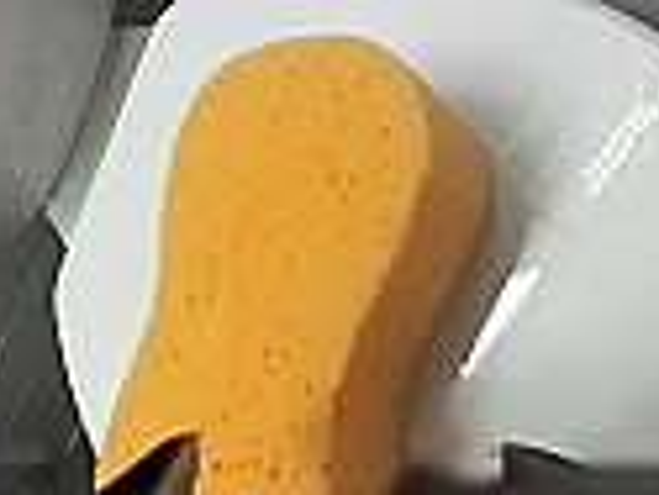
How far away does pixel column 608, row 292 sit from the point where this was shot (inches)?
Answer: 6.3
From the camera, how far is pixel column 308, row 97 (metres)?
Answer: 0.163
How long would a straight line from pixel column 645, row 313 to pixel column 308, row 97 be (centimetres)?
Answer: 12.8
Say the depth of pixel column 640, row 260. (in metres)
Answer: 0.157
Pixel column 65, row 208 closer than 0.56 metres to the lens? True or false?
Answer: True.
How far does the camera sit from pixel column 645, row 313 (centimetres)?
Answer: 15.5
